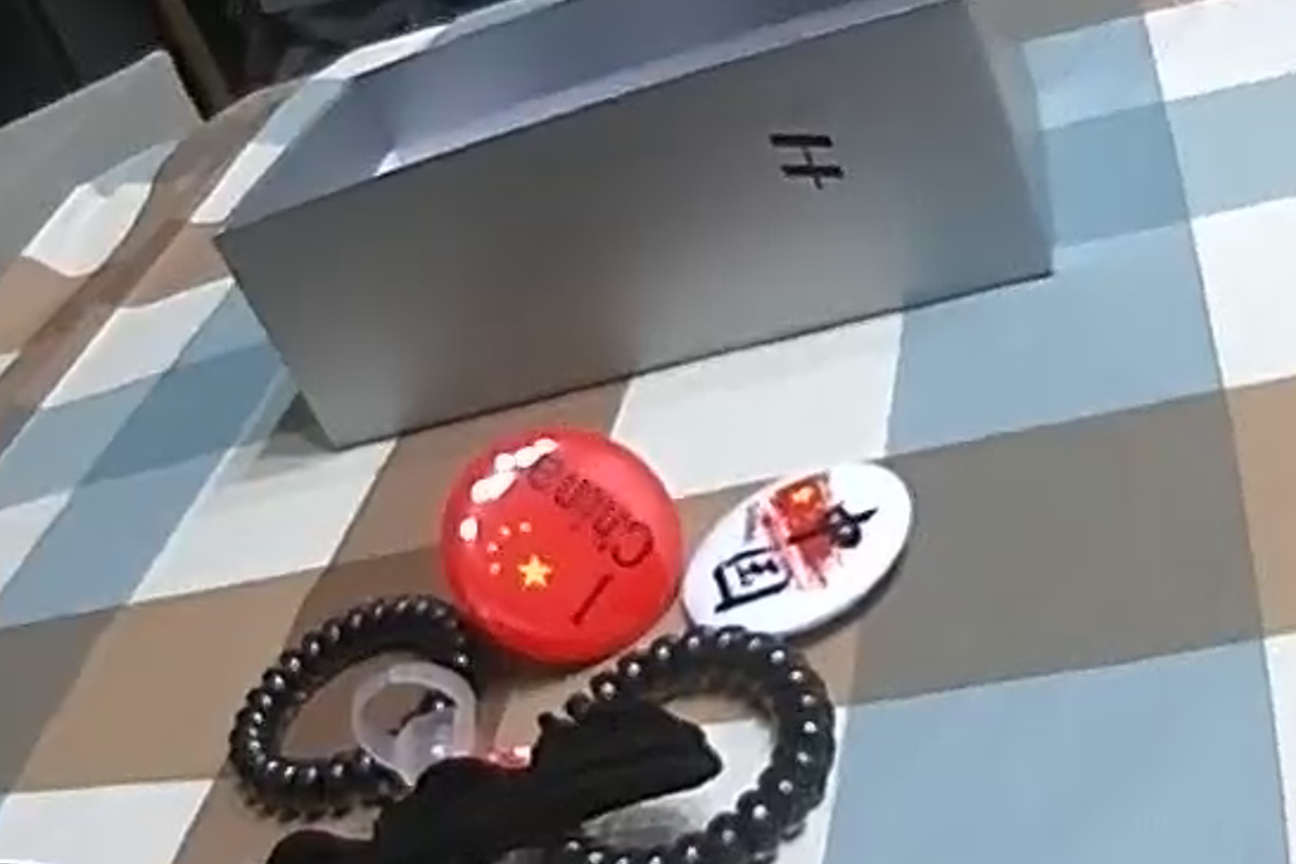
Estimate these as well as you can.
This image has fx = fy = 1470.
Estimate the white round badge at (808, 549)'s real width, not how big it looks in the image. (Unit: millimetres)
Approximately 41 mm

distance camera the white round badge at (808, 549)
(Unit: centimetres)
Approximately 24.4 cm

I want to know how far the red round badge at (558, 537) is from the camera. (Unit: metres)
Approximately 0.254 m

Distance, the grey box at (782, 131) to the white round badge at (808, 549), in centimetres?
Approximately 9.1 cm

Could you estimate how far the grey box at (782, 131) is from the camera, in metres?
Approximately 0.288 m

